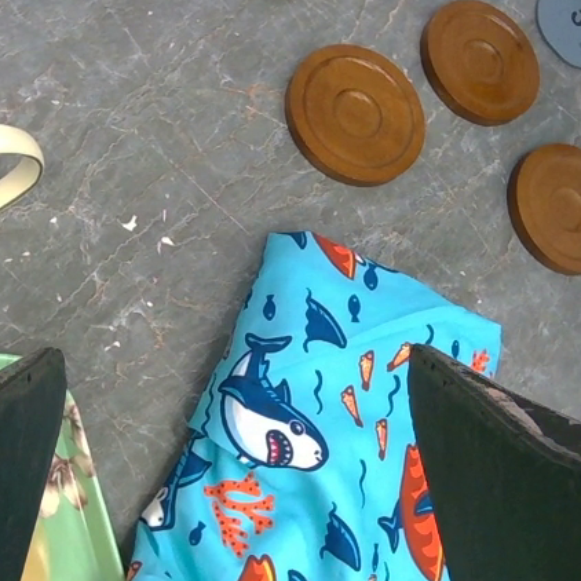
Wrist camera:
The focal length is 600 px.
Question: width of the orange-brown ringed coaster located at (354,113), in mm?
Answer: It's about 108 mm across.

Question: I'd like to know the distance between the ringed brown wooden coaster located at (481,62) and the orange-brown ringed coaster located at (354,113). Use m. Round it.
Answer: Estimated: 0.14 m.

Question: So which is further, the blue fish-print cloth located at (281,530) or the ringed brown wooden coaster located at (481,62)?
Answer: The ringed brown wooden coaster, by depth.

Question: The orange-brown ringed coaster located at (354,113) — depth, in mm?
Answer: Estimated at 436 mm.

